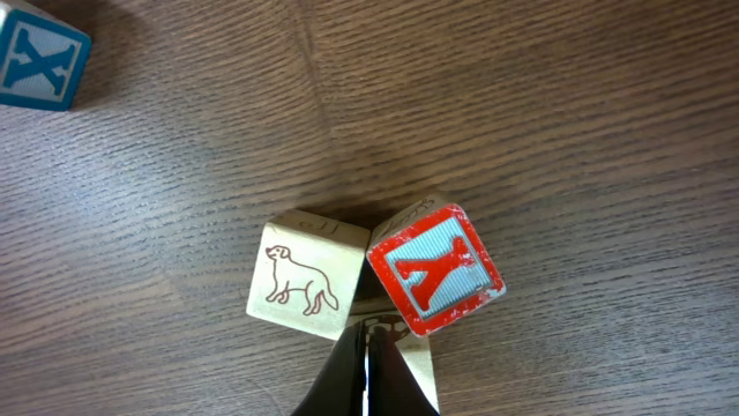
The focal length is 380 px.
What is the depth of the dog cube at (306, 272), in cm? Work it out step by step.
True size ~ 3.0 cm
Edges: (257, 259), (357, 286)
Size in pixels = sqrt((357 - 257)**2 + (286 - 259)**2) = 104 px
Distance from the camera = focal length * true size / size in pixels = 380 * 3.0 / 104 = 11.0 cm
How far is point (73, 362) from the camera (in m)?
0.152
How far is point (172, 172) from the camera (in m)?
0.137
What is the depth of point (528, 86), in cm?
12.3
